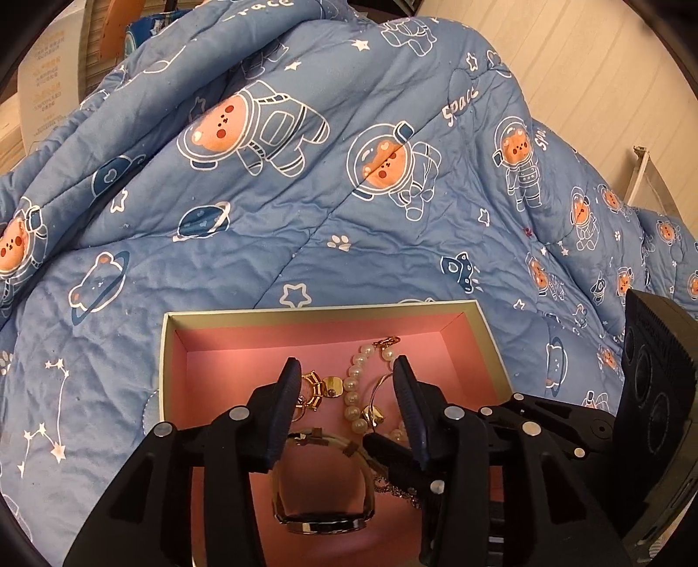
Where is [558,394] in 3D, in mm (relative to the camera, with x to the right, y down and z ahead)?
(236, 113, 217)

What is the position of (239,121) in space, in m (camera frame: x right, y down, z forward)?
(-0.077, -0.122, 0.149)

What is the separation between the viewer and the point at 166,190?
0.157 m

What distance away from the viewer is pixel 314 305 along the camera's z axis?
0.189 meters

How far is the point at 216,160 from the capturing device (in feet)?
0.529

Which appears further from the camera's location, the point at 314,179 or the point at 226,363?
the point at 314,179

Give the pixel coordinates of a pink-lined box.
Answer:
[174,344]

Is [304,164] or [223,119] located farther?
[304,164]

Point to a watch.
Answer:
(325, 519)

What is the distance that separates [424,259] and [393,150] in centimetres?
11.2

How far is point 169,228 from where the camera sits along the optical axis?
0.588ft

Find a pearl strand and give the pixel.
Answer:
[352, 387]

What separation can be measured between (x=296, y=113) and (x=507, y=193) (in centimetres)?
28.5

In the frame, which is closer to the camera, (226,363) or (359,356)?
(226,363)

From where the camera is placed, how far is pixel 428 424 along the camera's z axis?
0.075 m

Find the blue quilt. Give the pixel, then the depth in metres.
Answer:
[305, 209], 0.222 metres

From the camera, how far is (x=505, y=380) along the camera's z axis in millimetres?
151

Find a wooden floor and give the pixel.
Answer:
(589, 65)

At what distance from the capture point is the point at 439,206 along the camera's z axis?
0.267 m

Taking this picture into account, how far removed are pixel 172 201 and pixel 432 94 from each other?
245 millimetres

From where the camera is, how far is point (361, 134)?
19.8 centimetres

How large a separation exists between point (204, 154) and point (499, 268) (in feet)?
1.092
